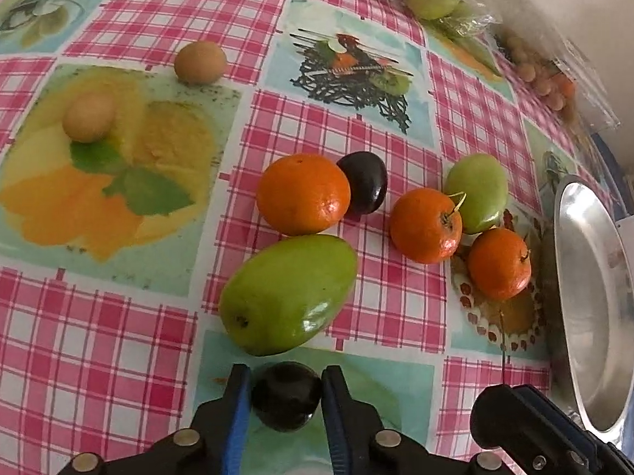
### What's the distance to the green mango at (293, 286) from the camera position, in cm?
About 11.0 centimetres

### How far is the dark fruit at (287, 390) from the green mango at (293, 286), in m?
About 0.037 metres

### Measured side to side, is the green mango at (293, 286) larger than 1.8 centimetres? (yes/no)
Yes

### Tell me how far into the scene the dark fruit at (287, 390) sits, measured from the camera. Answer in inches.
About 4.5 inches

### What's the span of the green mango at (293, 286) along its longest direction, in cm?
About 5.6 centimetres

